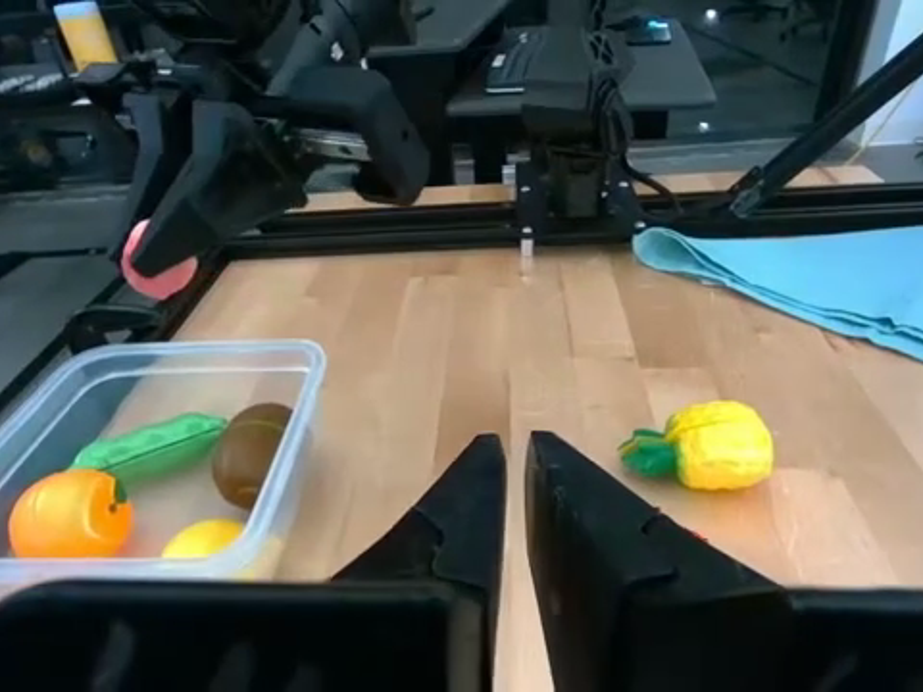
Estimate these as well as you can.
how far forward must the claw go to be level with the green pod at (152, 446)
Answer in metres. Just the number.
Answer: 0.234
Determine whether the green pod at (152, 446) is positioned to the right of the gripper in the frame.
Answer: no
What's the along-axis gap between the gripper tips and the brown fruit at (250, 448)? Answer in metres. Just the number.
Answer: 0.204
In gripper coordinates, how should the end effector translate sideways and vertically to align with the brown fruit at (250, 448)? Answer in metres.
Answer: left 0.125 and down 0.110
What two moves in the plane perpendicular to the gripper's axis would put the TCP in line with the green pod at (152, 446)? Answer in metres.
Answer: left 0.196 and down 0.126
